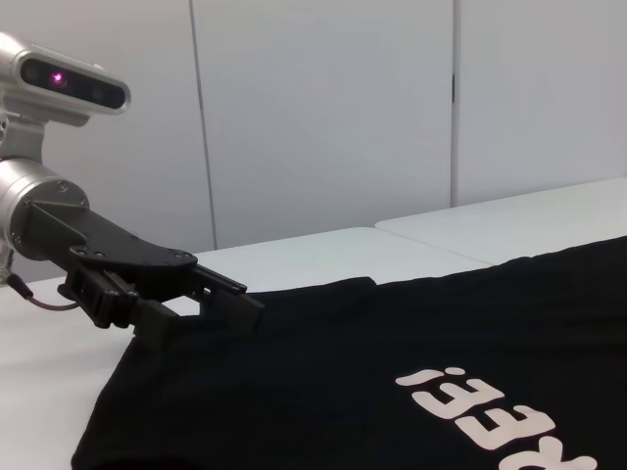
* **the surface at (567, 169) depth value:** 110 centimeters.
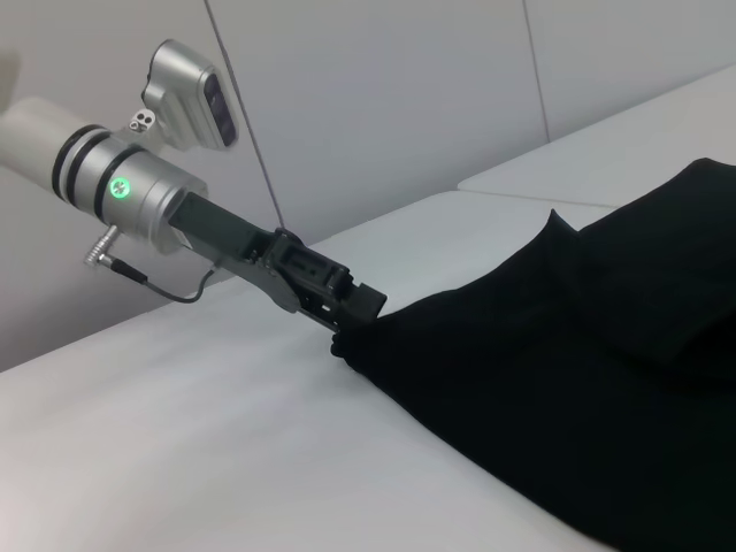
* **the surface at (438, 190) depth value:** 93 centimeters.
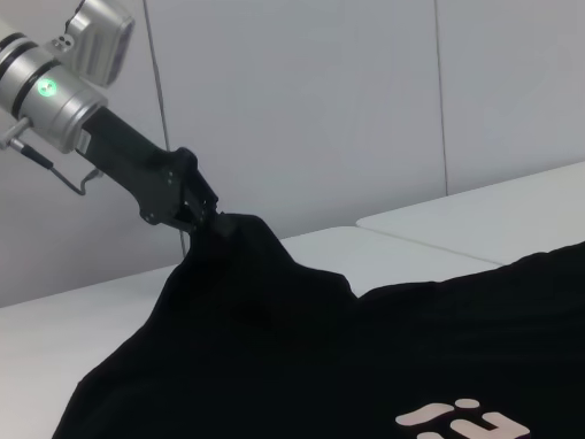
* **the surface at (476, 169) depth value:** 103 centimeters.
